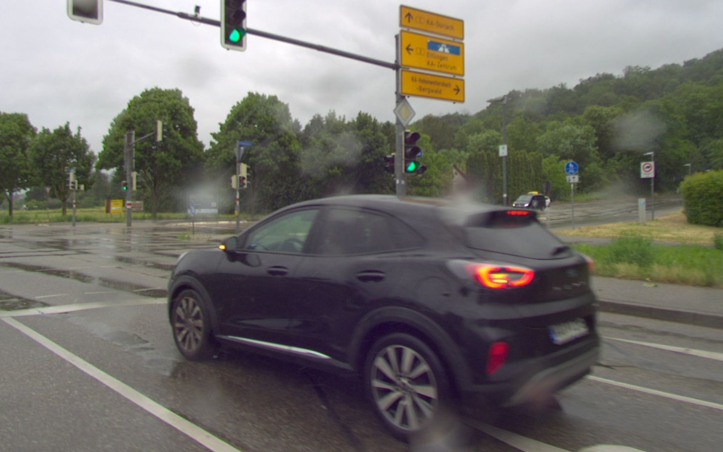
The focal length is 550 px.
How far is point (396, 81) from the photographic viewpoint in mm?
14959

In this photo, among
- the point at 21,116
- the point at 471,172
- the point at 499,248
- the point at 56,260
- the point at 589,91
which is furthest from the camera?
the point at 471,172

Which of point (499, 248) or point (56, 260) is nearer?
point (499, 248)

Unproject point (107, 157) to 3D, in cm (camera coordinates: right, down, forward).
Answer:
(-2242, -585, 4718)

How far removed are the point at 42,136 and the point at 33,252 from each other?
4170 centimetres

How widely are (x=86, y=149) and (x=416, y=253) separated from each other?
56.1 metres

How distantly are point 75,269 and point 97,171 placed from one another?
40.5 m

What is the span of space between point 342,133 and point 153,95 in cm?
1861

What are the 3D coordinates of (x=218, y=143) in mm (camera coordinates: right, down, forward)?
(-13225, -7418, 49679)

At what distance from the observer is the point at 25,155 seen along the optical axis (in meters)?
55.3

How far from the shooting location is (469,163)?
7303cm

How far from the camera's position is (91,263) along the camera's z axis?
14.3 metres

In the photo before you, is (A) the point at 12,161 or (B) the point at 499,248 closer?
(B) the point at 499,248

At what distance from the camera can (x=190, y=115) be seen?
172ft

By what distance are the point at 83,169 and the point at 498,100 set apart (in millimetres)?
48452

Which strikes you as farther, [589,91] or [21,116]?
[21,116]

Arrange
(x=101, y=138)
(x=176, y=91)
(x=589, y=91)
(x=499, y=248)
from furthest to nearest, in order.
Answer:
(x=176, y=91)
(x=101, y=138)
(x=589, y=91)
(x=499, y=248)

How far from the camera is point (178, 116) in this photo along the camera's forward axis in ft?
163

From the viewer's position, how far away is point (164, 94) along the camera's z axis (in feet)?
166

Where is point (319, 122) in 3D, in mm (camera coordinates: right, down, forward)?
(-5457, -13030, 69899)

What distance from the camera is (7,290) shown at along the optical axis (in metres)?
9.29

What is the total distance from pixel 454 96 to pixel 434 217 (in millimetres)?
12978

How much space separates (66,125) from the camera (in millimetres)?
51016
